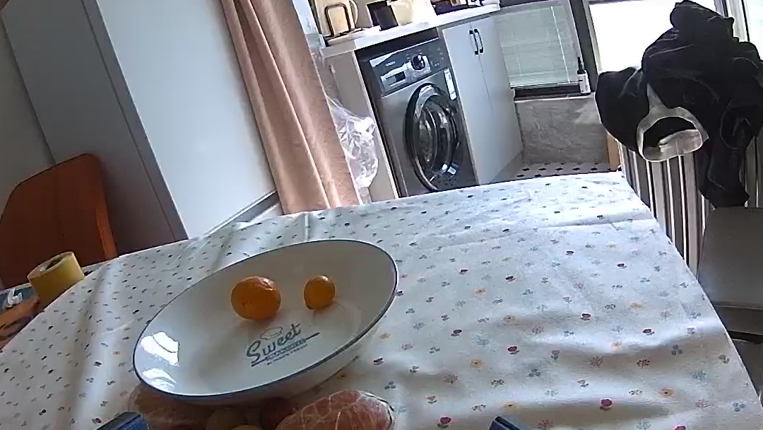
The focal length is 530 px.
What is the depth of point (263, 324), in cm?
43.1
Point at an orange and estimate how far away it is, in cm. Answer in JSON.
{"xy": [255, 298], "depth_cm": 41.7}
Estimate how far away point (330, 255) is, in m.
0.449
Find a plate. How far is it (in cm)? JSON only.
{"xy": [196, 352], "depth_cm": 41.8}
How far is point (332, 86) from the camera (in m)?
1.608
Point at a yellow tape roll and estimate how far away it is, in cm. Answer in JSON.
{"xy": [54, 275], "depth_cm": 68.9}
